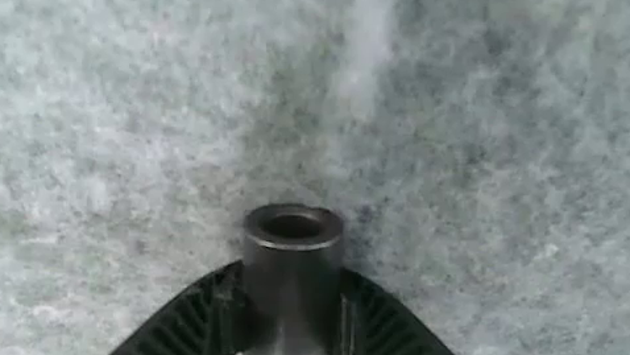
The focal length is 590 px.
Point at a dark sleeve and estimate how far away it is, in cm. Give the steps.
Location: (289, 327)
Edges: (249, 302), (340, 302)
Span in the image = 340 − 249 = 91 px
Real span ≈ 1.8 cm
Distance from the camera = focal length × real span ÷ span in the image = 590 × 1.8 ÷ 91 = 11.7 cm
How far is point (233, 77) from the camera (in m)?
0.110
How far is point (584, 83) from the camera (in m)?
0.108
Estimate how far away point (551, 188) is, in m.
0.117
